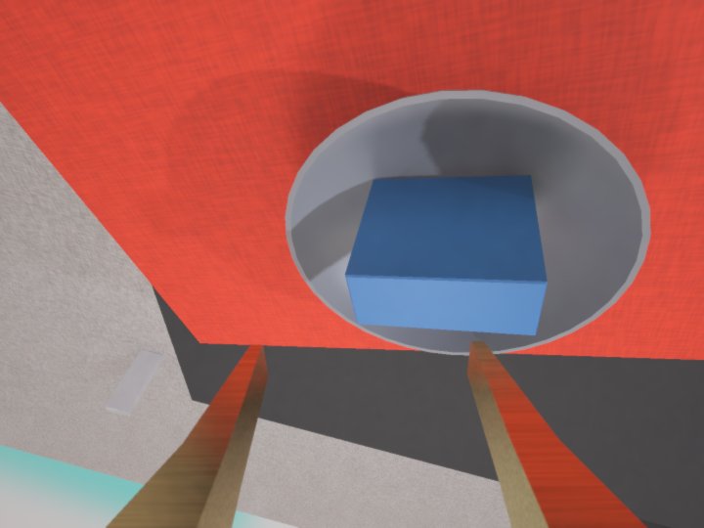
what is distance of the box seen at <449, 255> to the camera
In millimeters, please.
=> Somewhere near 185 mm.
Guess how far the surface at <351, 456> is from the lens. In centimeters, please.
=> The surface at <351, 456> sits about 235.7 cm away.
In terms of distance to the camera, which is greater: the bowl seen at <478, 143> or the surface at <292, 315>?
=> That would be the surface at <292, 315>.
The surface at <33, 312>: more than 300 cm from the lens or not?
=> no
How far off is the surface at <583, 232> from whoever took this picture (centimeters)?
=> Around 21.8 cm.
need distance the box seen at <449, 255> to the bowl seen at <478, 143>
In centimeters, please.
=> I get 6.8 cm.
